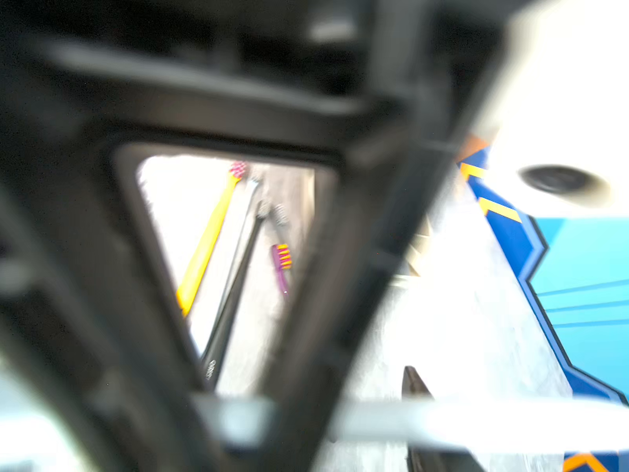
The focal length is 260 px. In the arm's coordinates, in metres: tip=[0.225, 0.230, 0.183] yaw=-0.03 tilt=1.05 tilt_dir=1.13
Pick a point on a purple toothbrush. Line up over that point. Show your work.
Purple toothbrush: pixel (282, 265)
Spot straight below the gripper: (235, 373)
Offset right in the picture ≈ 0.026 m
Offset up in the picture ≈ 0.091 m
Picture right, in the arm's axes = (cos(yaw), sin(yaw)) = (cos(-0.03), sin(-0.03)) = (1.000, -0.030)
Picture up, in the arm's axes = (-sin(yaw), cos(yaw)) = (0.030, 1.000)
Move = offset right * picture right + offset up * picture up = 0.026 * (1.000, -0.030) + 0.091 * (0.030, 1.000) = (0.029, 0.090) m
New position = tip + move = (0.225, 0.230) + (0.029, 0.090) = (0.254, 0.320) m
Distance to move = sqrt(0.029^2 + 0.090^2) = 0.095 m
Lined up before the move (within 0.02 m)? 0.095 >= 0.02, so no
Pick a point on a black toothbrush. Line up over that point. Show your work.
Black toothbrush: pixel (233, 294)
Spot straight below the gripper: (235, 373)
Offset right in the picture ≈ -0.014 m
Offset up in the picture ≈ 0.058 m
Picture right, in the arm's axes = (cos(yaw), sin(yaw)) = (cos(-0.03), sin(-0.03)) = (1.000, -0.030)
Picture up, in the arm's axes = (-sin(yaw), cos(yaw)) = (0.030, 1.000)
Move = offset right * picture right + offset up * picture up = -0.014 * (1.000, -0.030) + 0.058 * (0.030, 1.000) = (-0.012, 0.058) m
New position = tip + move = (0.225, 0.230) + (-0.012, 0.058) = (0.213, 0.288) m
Distance to move = sqrt((-0.012)^2 + 0.058^2) = 0.059 m
Lined up before the move (within 0.02 m)? 0.059 >= 0.02, so no
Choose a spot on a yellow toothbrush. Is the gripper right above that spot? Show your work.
Yellow toothbrush: pixel (209, 245)
Spot straight below the gripper: (235, 373)
Offset right in the picture ≈ -0.041 m
Offset up in the picture ≈ 0.096 m
Picture right, in the arm's axes = (cos(yaw), sin(yaw)) = (cos(-0.03), sin(-0.03)) = (1.000, -0.030)
Picture up, in the arm's axes = (-sin(yaw), cos(yaw)) = (0.030, 1.000)
Move = offset right * picture right + offset up * picture up = -0.041 * (1.000, -0.030) + 0.096 * (0.030, 1.000) = (-0.038, 0.097) m
New position = tip + move = (0.225, 0.230) + (-0.038, 0.097) = (0.187, 0.327) m
Distance to move = sqrt((-0.038)^2 + 0.097^2) = 0.104 m
Lined up (within 0.02 m)? 0.104 >= 0.02, so no
